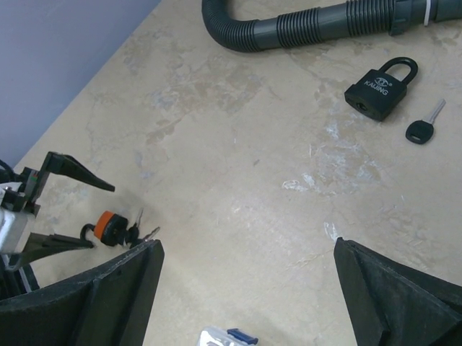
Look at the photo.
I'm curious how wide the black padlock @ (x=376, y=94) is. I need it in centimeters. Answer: 5.3 centimeters.
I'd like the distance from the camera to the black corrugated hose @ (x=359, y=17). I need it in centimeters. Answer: 40.4 centimeters.
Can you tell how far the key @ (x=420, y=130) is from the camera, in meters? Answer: 0.354 meters.
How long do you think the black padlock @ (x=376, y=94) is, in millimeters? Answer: 92 millimeters.
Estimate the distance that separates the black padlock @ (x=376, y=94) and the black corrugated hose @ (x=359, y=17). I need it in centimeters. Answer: 11.6 centimeters.
